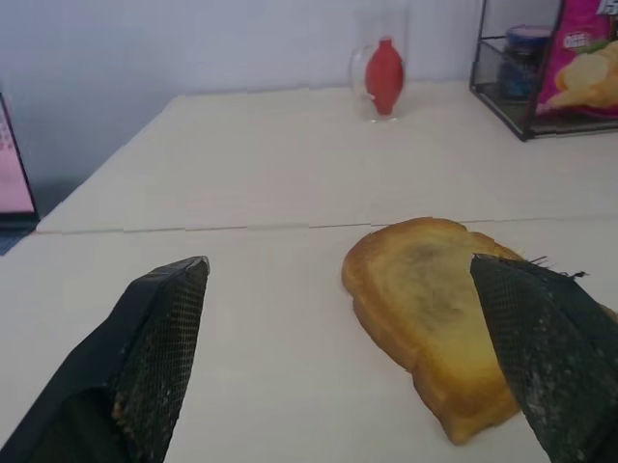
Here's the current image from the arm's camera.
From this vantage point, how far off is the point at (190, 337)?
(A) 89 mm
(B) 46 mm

(A)

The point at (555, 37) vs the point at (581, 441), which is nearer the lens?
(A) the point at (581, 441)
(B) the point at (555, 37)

(A)

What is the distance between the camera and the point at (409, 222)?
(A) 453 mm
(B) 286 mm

(B)

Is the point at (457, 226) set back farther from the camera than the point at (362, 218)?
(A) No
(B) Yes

(A)

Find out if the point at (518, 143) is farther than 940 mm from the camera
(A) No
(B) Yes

(A)

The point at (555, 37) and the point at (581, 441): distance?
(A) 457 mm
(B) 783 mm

(A)

